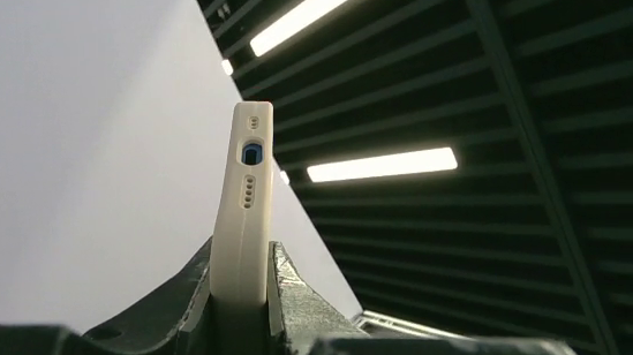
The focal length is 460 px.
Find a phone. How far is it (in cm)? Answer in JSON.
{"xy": [239, 250], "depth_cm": 9.9}
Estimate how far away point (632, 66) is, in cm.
136.3
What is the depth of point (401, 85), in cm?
209.4
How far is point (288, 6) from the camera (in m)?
2.451
